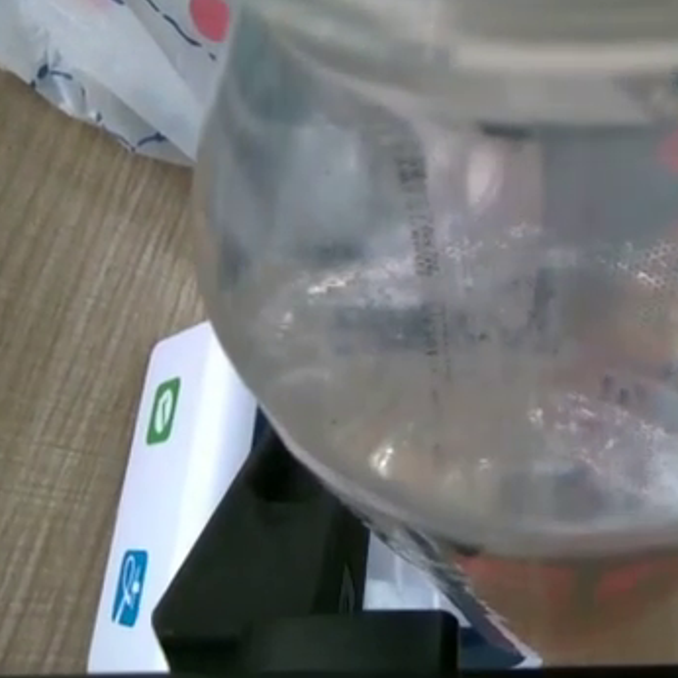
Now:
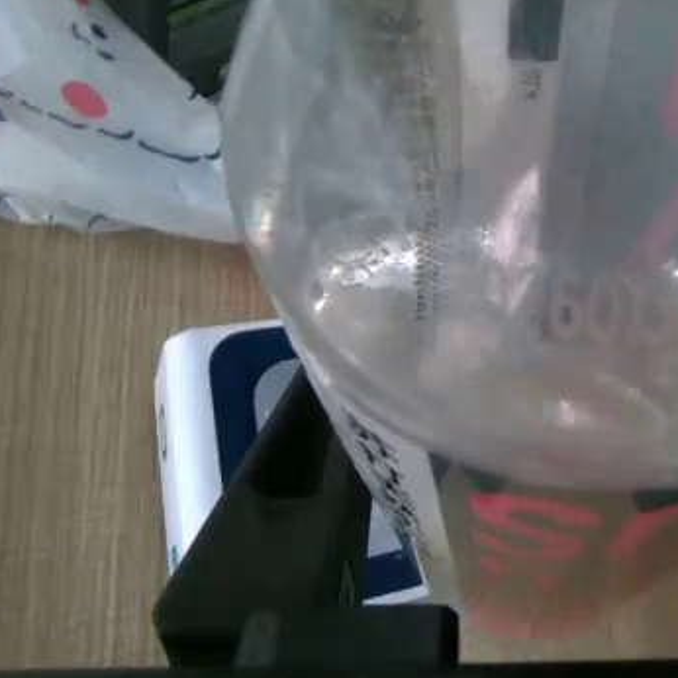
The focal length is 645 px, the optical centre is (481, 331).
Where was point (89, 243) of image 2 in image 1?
[126, 161]
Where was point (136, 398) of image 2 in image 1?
[123, 353]
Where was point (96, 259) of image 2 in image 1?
[129, 181]
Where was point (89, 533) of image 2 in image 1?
[19, 500]
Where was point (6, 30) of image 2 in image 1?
out of view
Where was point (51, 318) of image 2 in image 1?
[58, 229]
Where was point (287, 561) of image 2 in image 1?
on the gripper
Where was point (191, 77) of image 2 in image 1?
hidden
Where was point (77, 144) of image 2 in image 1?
[183, 55]
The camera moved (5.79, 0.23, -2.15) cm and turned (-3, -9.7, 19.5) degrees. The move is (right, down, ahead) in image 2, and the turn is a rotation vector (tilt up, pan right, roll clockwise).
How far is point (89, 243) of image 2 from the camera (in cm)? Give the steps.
Same point in image 1: (126, 161)
Lens distortion: small
With the camera's turn undone = (126, 161) rotated by (3, 9.7, -19.5) degrees = (215, 243)
Shift in x = 215 - 89 = 126 px
Pixels from centre = 215 - 481 = -266 px
Depth = (focal length * move right - pixels from centre * move ahead) / shift = (645 * 5.79 - (-266) * (-2.15)) / 126 = (3734.55 - 571.9) / 126 = 3162.65 / 126 = 25.1 cm
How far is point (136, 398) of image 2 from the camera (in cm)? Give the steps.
Same point in image 1: (123, 353)
Lens distortion: small
With the camera's turn undone = (123, 353) rotated by (3, 9.7, -19.5) degrees = (274, 411)
Shift in x = 274 - 136 = 138 px
Pixels from centre = 274 - 481 = -207 px
Depth = (focal length * move right - pixels from centre * move ahead) / shift = (645 * 5.79 - (-207) * (-2.15)) / 138 = (3734.55 - 445.05) / 138 = 3289.5 / 138 = 23.8 cm
